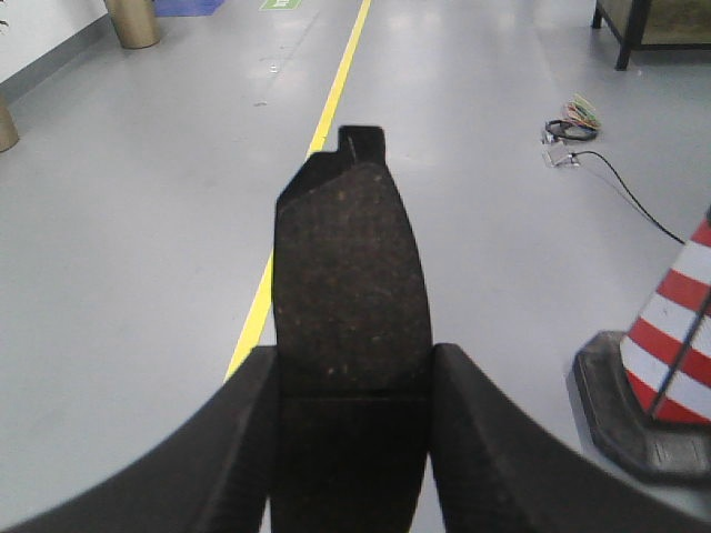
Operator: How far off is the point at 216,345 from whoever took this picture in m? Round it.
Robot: About 1.5 m from the camera.
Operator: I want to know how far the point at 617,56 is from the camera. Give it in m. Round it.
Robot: Approximately 2.9 m.
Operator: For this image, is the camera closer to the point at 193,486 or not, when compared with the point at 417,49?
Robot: yes
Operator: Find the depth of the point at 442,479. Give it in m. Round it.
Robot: I'd estimate 0.1 m.
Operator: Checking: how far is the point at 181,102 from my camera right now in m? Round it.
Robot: That's 2.7 m.
